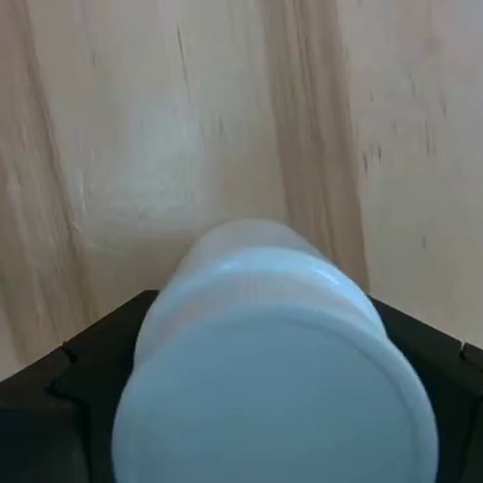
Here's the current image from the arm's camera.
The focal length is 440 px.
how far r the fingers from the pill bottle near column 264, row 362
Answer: 5.2 cm
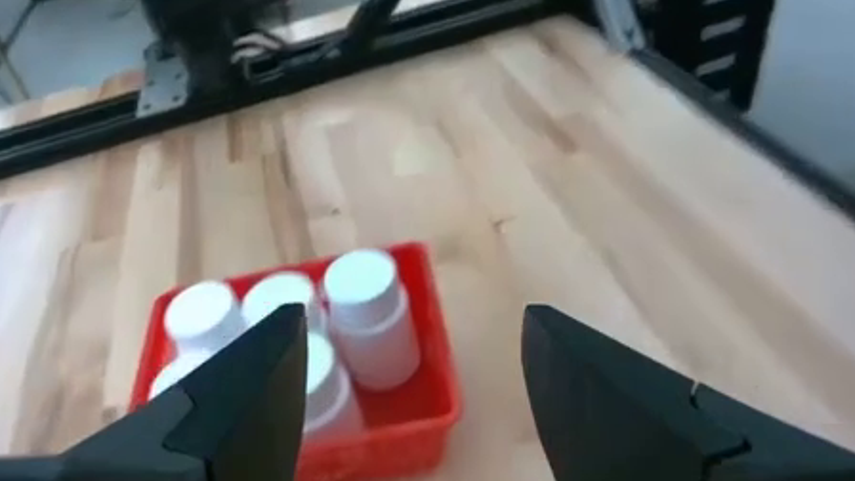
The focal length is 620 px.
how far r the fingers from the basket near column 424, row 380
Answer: 25.3 cm
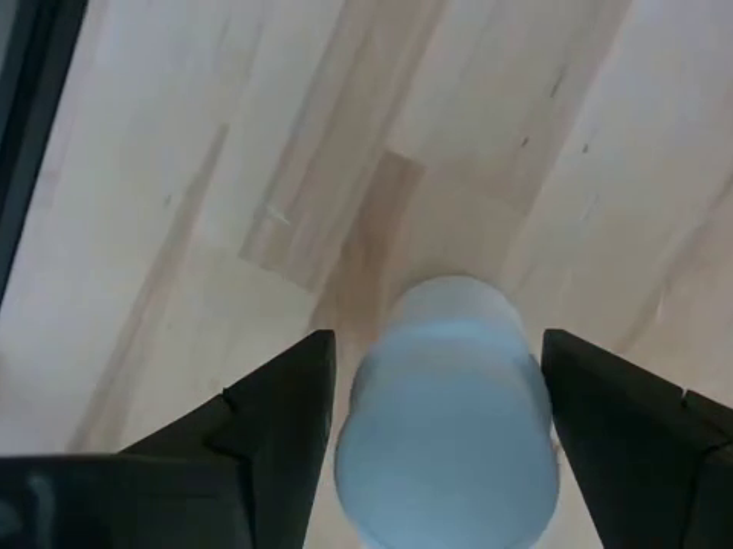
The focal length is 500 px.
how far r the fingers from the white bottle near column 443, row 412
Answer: 2.9 cm
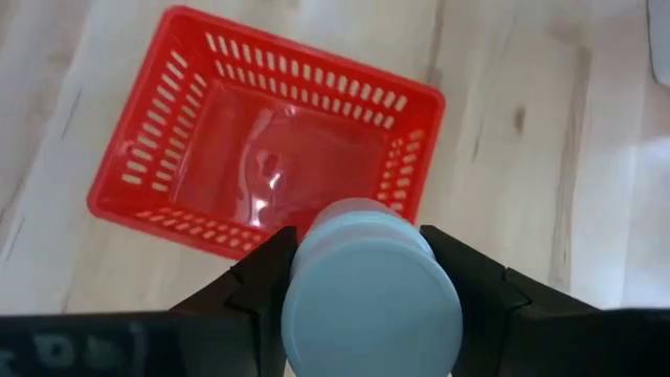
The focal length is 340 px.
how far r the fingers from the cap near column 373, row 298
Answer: 4.3 cm
